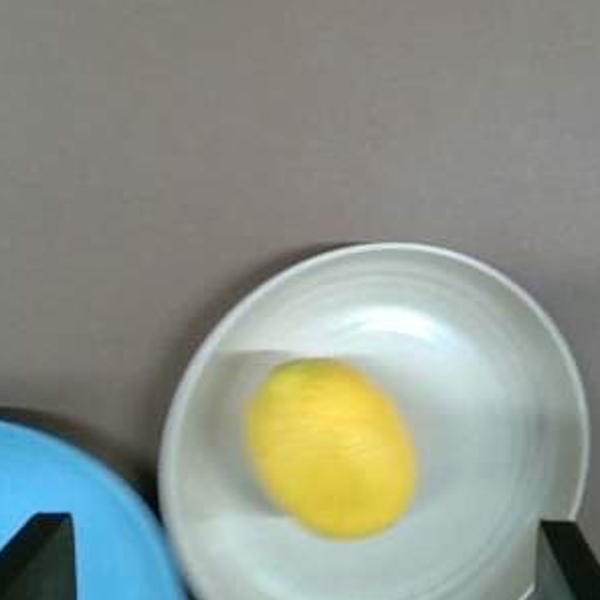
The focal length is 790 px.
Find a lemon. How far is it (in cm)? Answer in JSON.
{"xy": [332, 447], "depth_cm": 30.5}
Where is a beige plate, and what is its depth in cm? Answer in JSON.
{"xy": [502, 372], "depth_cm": 37.2}
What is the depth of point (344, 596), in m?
0.362
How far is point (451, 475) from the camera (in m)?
0.371
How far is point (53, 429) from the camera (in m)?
0.344
